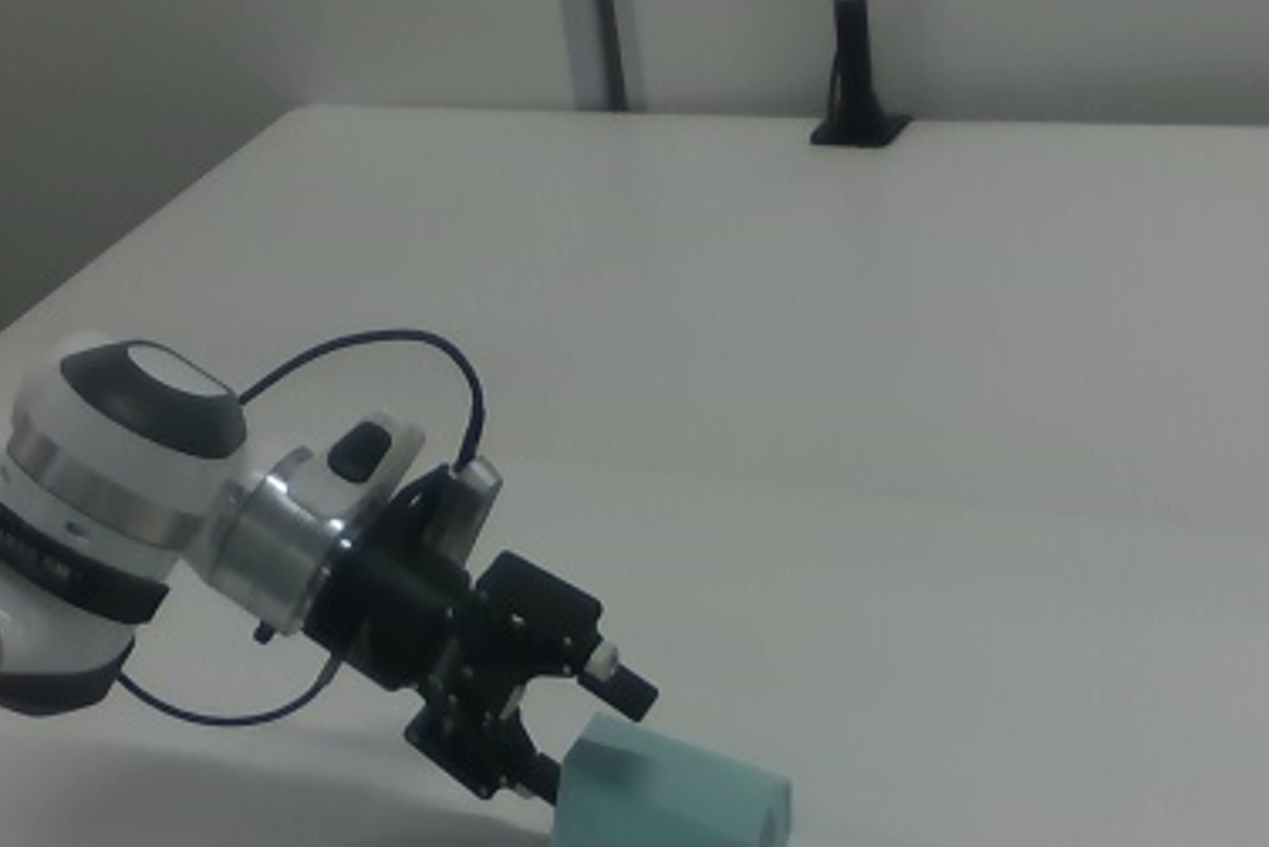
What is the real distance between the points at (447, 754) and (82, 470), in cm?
25.9
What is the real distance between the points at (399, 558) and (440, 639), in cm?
4.5
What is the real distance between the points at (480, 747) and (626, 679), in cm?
10.1
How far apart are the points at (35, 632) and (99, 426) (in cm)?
9.9
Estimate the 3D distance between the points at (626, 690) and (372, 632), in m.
0.13
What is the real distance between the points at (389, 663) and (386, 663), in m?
0.002
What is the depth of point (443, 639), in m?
1.02
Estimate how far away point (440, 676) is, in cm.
104.0
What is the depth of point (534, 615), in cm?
97.9
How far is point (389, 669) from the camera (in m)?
1.01
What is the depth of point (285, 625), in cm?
102.3
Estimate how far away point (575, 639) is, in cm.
97.5
